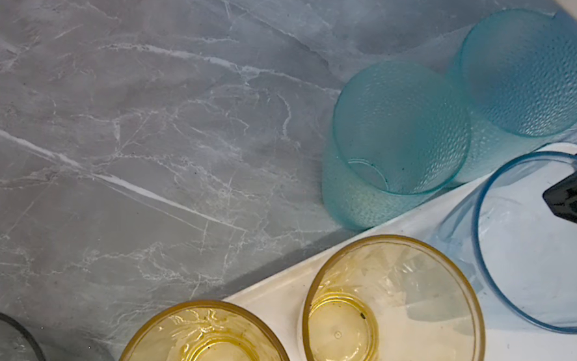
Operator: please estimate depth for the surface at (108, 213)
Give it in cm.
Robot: 34.9 cm.
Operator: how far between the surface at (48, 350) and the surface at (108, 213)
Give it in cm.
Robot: 11.0 cm.
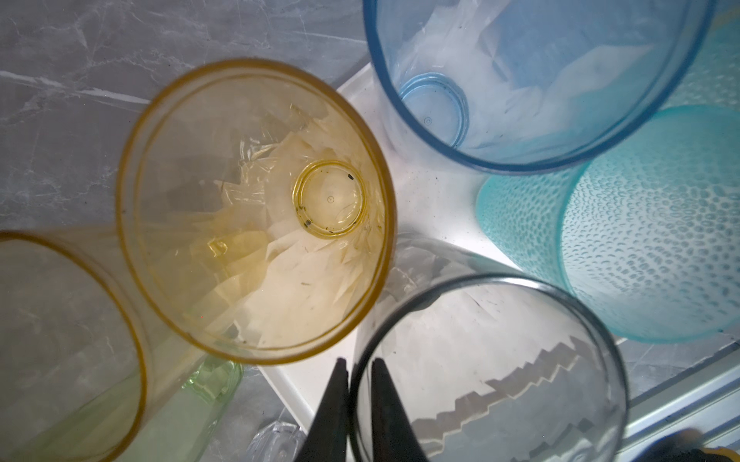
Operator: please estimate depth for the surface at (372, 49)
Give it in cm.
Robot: 6.7 cm.
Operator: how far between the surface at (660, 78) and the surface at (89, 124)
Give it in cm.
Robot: 34.9 cm.
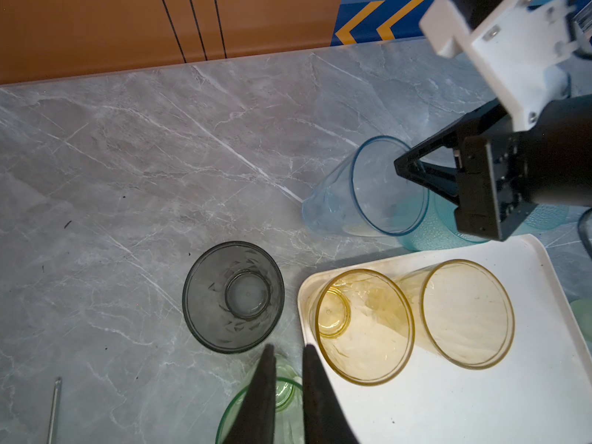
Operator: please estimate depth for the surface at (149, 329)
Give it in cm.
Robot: 31.7 cm.
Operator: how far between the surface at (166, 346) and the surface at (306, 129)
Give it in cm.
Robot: 35.6 cm.
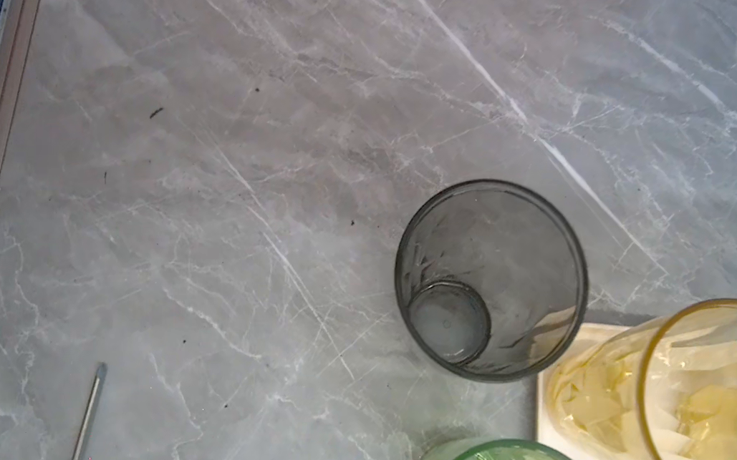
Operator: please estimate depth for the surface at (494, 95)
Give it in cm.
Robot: 38.9 cm.
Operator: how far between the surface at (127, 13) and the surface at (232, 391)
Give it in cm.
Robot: 29.6 cm.
